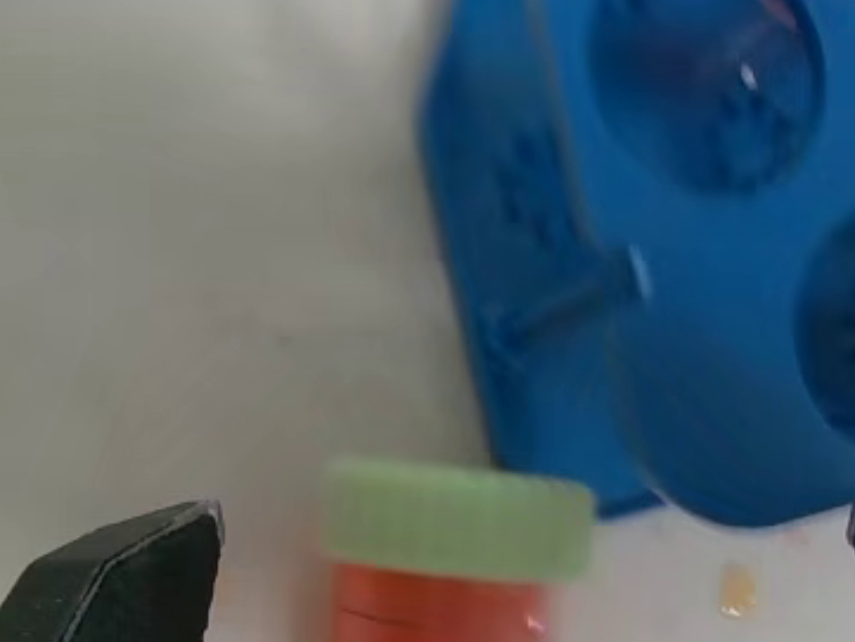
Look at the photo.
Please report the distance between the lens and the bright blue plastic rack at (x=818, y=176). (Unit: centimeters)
10.6 cm.
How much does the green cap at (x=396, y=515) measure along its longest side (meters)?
0.035 m.
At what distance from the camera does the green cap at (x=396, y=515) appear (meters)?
0.116 m.
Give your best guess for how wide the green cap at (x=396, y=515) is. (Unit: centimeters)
1.3 cm.
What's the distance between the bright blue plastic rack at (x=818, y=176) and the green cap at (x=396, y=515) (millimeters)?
64 mm.
